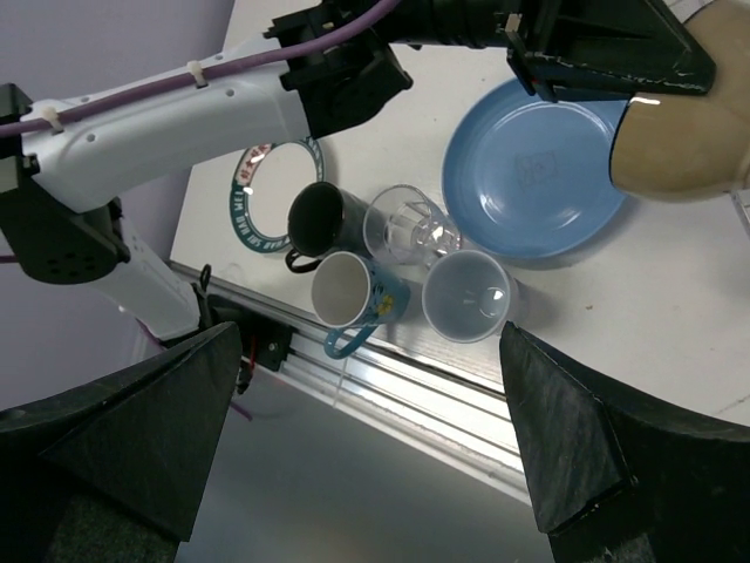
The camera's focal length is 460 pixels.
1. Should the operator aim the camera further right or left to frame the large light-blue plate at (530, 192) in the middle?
Right.
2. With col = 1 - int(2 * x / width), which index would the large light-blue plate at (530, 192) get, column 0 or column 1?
Column 0.
